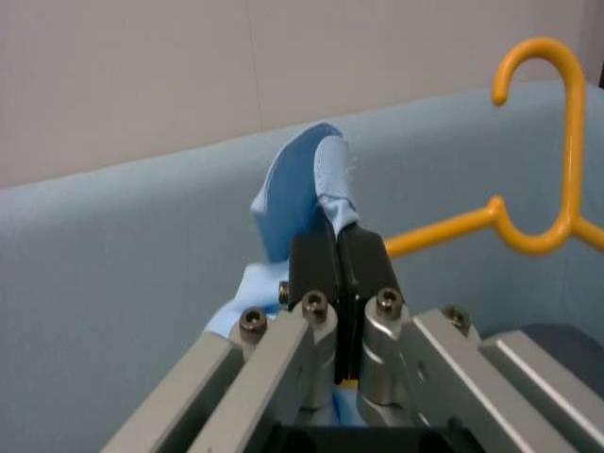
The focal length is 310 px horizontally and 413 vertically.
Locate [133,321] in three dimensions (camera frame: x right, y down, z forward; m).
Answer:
(-0.290, 0.121, 0.532)

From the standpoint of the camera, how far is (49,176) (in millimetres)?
549

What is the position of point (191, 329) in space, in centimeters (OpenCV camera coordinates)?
(-19.5, 13.7, 55.0)

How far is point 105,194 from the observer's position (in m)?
0.494

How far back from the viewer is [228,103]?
560 mm

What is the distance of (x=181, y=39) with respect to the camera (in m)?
0.520

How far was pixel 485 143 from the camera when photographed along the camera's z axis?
0.556 meters

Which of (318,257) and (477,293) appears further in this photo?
(477,293)

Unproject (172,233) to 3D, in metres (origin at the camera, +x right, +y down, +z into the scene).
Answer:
(-0.210, 0.006, 0.506)

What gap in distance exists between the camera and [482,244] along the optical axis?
600 mm

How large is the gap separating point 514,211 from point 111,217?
734mm

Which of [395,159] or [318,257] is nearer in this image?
[318,257]

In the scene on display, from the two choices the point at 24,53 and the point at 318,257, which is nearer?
the point at 318,257

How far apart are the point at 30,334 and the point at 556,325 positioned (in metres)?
1.009

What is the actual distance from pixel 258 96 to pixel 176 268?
0.272 meters

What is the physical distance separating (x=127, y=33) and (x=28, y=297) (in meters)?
0.365

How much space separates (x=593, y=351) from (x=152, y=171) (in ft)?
2.774

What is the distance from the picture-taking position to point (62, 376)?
0.540m

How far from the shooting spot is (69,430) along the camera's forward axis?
56.8 cm

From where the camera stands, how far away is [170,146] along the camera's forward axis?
566 mm

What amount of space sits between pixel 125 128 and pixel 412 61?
21.44 inches
